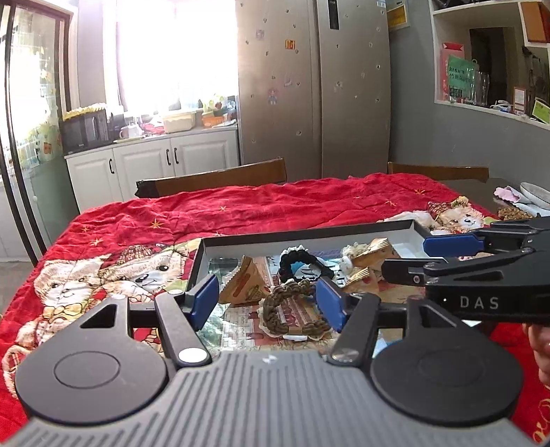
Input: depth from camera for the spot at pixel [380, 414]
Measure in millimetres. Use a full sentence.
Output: The range from the camera to the spot at pixel [380, 414] is 39mm.
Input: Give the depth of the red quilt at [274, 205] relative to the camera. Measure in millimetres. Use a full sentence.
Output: In camera coordinates, the red quilt at [274, 205] has a depth of 510mm.
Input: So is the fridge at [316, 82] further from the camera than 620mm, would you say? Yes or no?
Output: Yes
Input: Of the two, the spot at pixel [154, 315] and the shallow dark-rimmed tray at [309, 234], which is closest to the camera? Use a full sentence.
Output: Of the two, the spot at pixel [154, 315] and the shallow dark-rimmed tray at [309, 234], the one nearest the camera is the spot at pixel [154, 315].
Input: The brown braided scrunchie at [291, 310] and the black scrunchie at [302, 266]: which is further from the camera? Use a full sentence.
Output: Looking at the brown braided scrunchie at [291, 310] and the black scrunchie at [302, 266], the one further back is the black scrunchie.
